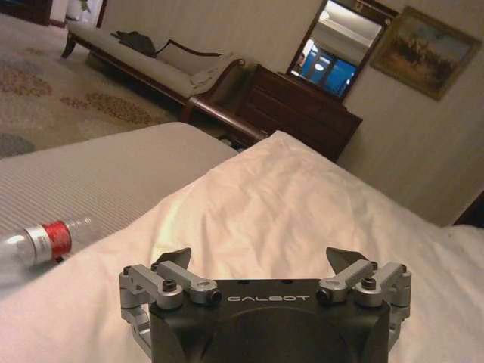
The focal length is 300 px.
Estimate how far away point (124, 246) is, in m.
0.39
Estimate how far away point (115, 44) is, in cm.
290.5
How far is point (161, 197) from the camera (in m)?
0.86
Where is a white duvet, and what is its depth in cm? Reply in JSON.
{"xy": [265, 213], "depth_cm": 66.2}
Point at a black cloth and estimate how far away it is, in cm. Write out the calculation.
Location: (138, 41)
Edges: (116, 31), (154, 49)
Apparent size = sqrt((154 - 116)^2 + (49 - 31)^2) = 42 px
Real size ≈ 46.6 cm
Depth = focal length * real size / apparent size = 300 * 46.6 / 42 = 332.9 cm
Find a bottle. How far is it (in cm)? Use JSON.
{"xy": [35, 245], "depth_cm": 46.6}
